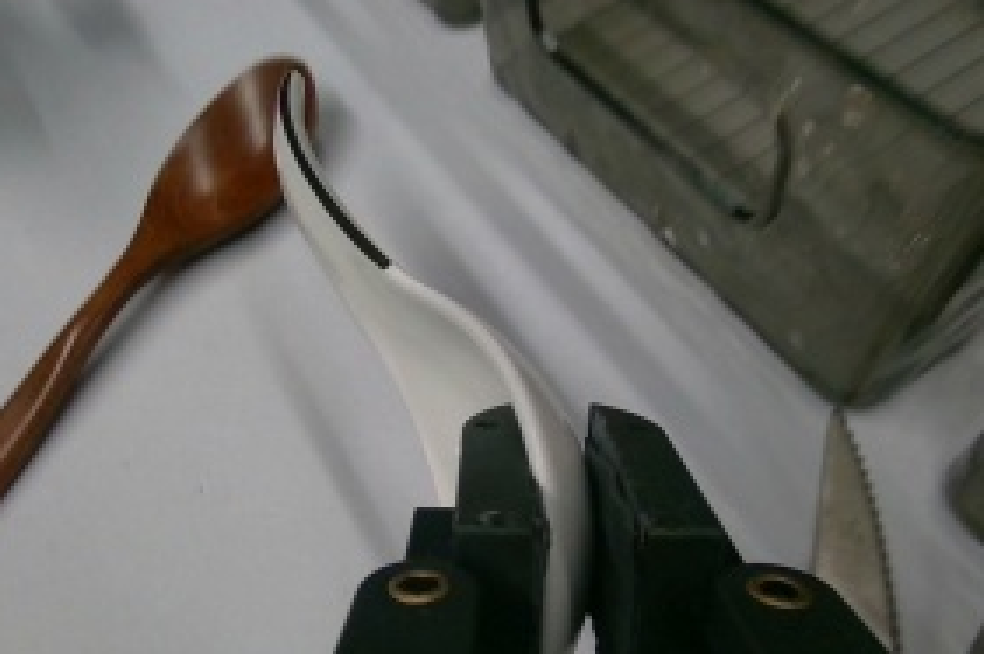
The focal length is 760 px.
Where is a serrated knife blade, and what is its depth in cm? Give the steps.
Position in the image: (852, 568)
Opposite edges: (818, 543), (880, 530)
Size in pixels = sqrt((880 - 818)**2 + (543 - 530)**2) = 63 px
Actual size ~ 1.2 cm
Distance = focal length * actual size / size in pixels = 760 * 1.2 / 63 = 14.5 cm
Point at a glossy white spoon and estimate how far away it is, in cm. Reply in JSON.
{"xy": [460, 372], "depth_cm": 11.9}
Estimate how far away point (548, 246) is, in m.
0.200
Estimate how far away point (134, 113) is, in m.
0.252
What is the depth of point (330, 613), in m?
0.162
